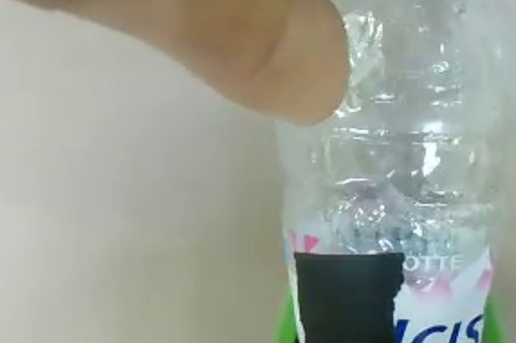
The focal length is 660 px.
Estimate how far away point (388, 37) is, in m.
0.109
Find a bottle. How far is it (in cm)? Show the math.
Pixel: (392, 212)
Opposite edges: (286, 190), (501, 200)
Size in pixels = √((501 - 286)² + (200 - 190)²) = 215 px
Actual size ≈ 3.9 cm
Depth = focal length × actual size / size in pixels = 660 × 3.9 / 215 = 12.0 cm
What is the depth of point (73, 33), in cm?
15.1
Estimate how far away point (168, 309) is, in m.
0.168
